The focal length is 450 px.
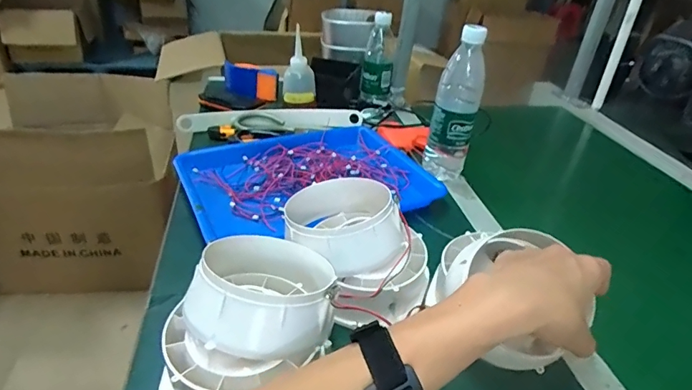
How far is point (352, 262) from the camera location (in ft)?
1.502

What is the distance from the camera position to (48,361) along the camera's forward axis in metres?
1.276

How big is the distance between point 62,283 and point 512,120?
139.6cm

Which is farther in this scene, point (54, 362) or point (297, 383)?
point (54, 362)

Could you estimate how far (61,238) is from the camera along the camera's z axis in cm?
130.7

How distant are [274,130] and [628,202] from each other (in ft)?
3.052

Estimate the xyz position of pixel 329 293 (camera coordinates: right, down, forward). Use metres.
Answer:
(-0.013, 0.078, 0.359)

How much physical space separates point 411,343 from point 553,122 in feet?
3.183

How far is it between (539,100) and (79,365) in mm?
1459

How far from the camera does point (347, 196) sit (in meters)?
0.520

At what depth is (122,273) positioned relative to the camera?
4.690 feet

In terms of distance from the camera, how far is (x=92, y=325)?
1356 mm

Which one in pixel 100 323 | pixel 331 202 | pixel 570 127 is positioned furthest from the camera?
pixel 100 323

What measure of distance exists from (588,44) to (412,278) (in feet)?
2.774

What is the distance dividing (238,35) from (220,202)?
89.2cm

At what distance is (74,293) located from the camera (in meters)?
1.421

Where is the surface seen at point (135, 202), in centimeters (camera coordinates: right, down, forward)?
(-61.4, 2.2, 131.5)

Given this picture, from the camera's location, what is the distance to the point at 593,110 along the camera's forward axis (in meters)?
1.037

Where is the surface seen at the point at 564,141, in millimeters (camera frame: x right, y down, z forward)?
(534, -131, 1102)

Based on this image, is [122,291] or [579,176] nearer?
[579,176]

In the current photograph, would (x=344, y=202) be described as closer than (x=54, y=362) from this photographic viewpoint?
Yes

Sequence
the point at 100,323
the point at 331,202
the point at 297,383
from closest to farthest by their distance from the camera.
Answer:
the point at 297,383 < the point at 331,202 < the point at 100,323

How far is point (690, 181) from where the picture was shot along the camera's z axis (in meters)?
0.758
